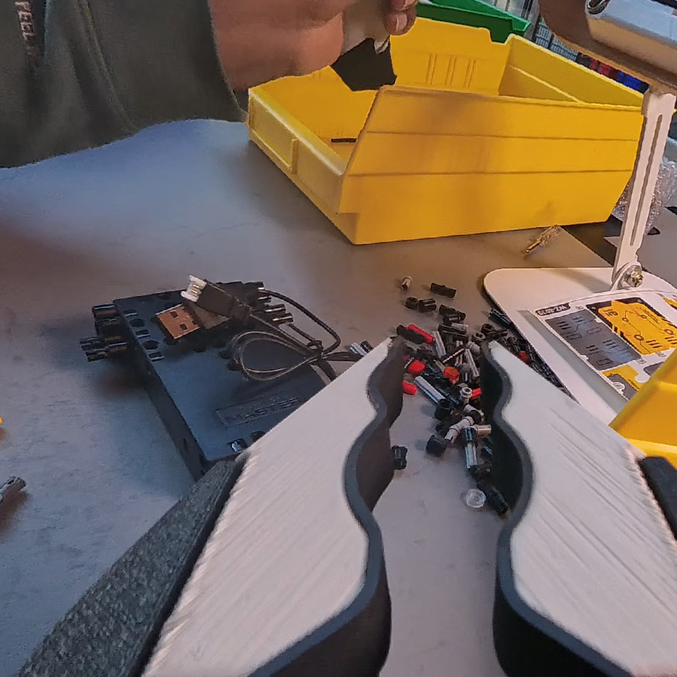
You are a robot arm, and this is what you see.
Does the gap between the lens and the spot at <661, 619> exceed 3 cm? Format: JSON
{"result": true}
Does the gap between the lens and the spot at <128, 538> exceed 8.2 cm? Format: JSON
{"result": true}
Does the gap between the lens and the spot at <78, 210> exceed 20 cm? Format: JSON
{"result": true}
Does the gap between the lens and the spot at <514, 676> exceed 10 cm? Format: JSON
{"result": false}
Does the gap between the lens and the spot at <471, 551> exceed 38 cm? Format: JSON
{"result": false}
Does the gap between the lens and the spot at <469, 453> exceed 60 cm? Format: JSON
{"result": false}
